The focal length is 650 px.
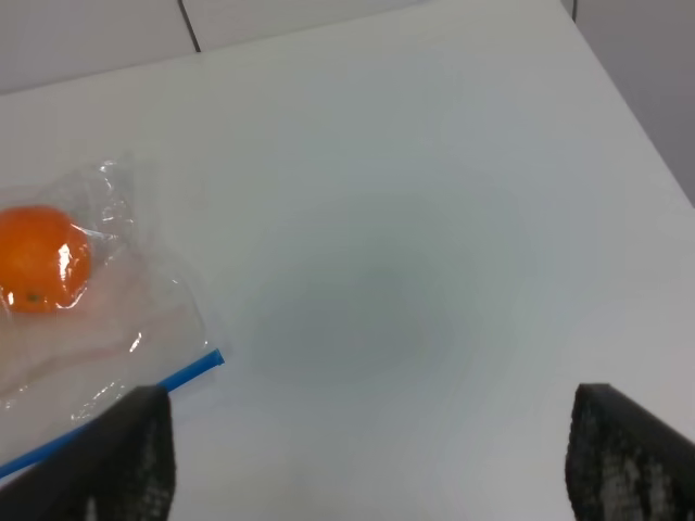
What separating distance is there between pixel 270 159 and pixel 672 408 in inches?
13.66

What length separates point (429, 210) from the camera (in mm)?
488

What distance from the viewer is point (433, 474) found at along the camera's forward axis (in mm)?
369

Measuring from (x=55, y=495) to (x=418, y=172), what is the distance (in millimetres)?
453

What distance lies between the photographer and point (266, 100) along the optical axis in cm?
59.5

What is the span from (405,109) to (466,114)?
0.052m

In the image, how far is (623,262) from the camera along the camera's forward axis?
1.427 feet

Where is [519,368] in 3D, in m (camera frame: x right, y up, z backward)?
(0.106, -0.063, -0.400)

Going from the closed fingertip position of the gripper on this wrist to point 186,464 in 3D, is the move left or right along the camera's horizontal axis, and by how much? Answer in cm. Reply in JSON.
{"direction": "left", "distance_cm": 10.0}

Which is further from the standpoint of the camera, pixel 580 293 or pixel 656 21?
pixel 656 21

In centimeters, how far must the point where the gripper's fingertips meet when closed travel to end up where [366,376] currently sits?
29.4

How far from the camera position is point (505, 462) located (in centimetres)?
36.7

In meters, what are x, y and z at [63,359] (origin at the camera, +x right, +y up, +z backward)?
(-0.196, -0.066, -0.459)

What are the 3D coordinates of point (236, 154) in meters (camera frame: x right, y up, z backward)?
(-0.093, 0.094, -0.558)

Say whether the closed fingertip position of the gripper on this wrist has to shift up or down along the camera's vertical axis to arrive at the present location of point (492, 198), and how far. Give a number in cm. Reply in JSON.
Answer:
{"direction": "up", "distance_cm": 8.0}

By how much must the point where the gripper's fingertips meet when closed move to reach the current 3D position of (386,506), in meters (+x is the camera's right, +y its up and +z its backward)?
(0.018, -0.103, -0.243)

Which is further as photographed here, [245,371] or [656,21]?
[656,21]

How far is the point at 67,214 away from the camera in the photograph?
542 mm

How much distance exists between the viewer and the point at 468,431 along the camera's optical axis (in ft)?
1.249

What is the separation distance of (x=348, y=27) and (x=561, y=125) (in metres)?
0.242

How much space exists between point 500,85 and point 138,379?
374 millimetres

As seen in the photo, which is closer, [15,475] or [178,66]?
[15,475]

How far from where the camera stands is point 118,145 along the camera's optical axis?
58.7cm

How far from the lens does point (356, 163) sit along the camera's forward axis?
1.739 feet

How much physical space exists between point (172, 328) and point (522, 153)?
0.964 ft
